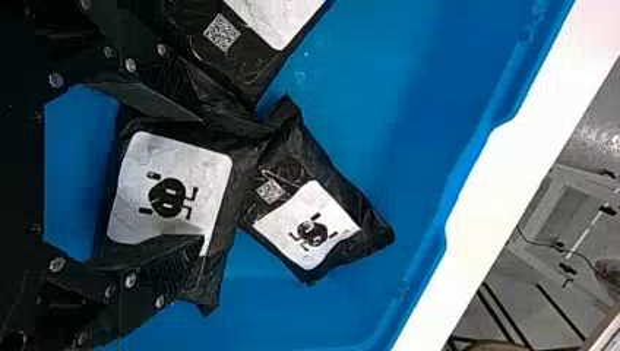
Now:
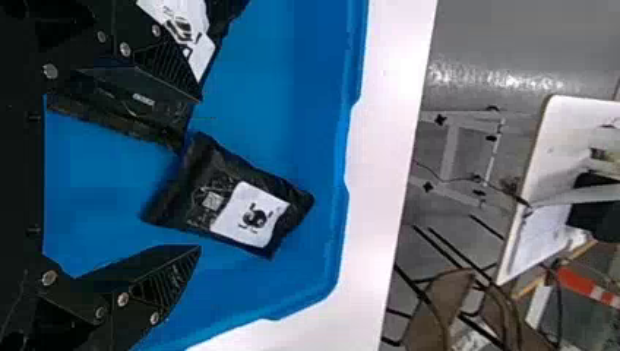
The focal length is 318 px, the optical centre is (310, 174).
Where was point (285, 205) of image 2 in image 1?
[355, 230]
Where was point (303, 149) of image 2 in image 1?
[399, 166]
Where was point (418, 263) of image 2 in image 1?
hidden
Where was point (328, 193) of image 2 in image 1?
[417, 237]
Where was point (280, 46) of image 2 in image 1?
[413, 20]
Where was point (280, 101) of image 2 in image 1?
[388, 95]
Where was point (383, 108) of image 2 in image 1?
[514, 142]
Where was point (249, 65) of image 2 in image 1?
[365, 35]
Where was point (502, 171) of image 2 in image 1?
[593, 248]
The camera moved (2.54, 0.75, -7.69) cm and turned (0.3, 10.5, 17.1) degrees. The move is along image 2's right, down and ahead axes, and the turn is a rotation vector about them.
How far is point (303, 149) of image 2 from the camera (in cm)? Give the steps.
Same point in image 1: (399, 166)
Lens distortion: small
With the camera's turn undone = (399, 166) rotated by (-0.3, -10.5, -17.1) degrees = (334, 151)
Shift in x = 334 - 303 = 31 px
Pixels from centre = 334 - 310 = 24 px
Depth = (focal length * move right - pixels from centre * move ahead) / shift = (318 * 2.54 - 24 * (-7.69)) / 31 = (807.72 - (-184.56)) / 31 = 992.28 / 31 = 32.0 cm
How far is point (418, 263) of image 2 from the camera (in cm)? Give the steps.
Same point in image 1: hidden, so can't triangulate
Depth by eye ~ 205.7 cm
